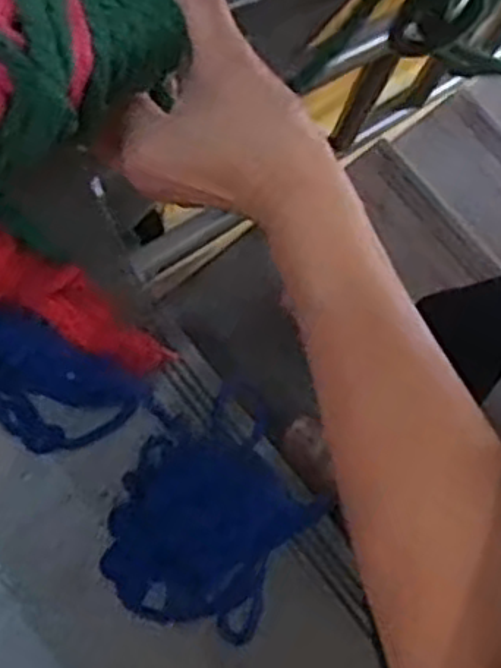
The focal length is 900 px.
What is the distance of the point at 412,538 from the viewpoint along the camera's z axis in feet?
1.125

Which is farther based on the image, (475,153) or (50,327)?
(475,153)

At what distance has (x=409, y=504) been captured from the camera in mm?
350

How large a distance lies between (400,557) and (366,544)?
13mm

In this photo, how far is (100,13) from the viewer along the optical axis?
1.162ft

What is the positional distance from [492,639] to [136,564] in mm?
864

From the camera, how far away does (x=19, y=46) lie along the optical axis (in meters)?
0.315

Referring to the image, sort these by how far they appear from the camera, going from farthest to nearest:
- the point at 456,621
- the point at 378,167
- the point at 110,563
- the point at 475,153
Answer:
the point at 475,153
the point at 378,167
the point at 110,563
the point at 456,621

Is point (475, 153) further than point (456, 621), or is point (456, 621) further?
point (475, 153)

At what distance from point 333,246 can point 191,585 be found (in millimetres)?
830

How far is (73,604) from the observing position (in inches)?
46.43

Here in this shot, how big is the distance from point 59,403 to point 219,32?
0.824 m

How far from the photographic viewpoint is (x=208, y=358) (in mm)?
1214

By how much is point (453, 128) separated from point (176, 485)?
3.253ft

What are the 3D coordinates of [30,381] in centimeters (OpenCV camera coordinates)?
(-28.0, 6.0, 113.8)

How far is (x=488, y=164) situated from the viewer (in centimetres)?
177.5

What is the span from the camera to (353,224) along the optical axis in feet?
1.292

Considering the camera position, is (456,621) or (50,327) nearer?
(456,621)

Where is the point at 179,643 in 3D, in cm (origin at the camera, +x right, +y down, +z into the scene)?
(-9.4, 39.2, 120.8)

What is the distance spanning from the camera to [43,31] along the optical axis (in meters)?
0.320

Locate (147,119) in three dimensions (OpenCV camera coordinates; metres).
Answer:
(-0.048, -0.099, 0.407)

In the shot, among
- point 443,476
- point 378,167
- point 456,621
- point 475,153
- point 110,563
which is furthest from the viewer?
point 475,153

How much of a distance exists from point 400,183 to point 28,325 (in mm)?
750
